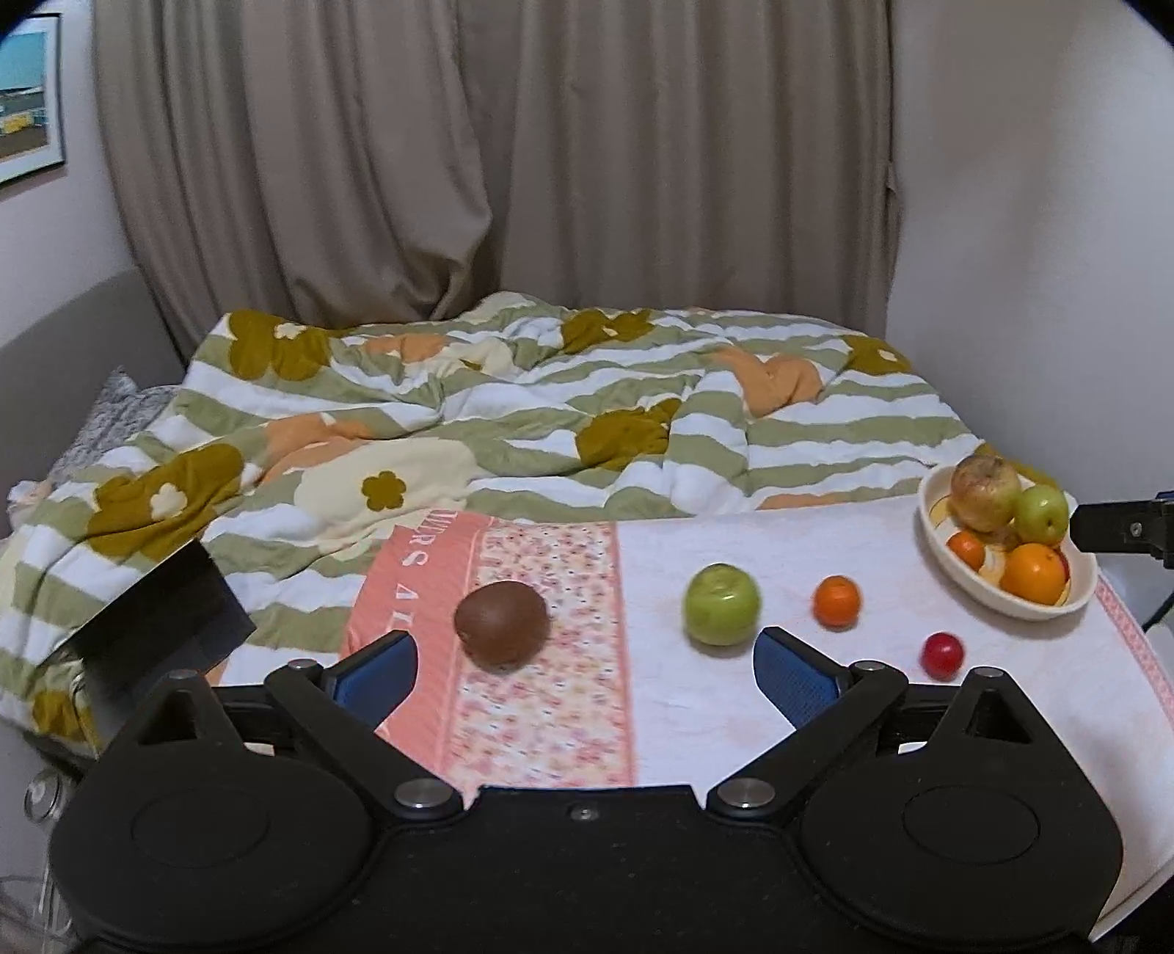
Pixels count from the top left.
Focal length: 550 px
Q1. Does the cream bowl near x=954, y=568 need to be pushed right or left to be horizontally centred in the photo?
A1. left

Q2. Which is it for the black box near x=157, y=624 to reach the brown kiwi near x=501, y=624: farther from the camera, or closer to it?
A2. closer

Q3. Do you think the green apple near x=720, y=602 is too wide for the gripper fingers if they open to 2.1 cm? True or false?
A3. true

Q4. quick one: does the green apple near x=720, y=602 move right or left to get to the small red fruit near x=941, y=653?
A4. right

Q5. For grasp planning: is the width of the brown kiwi near x=501, y=624 less than 13 cm? True or false?
A5. true

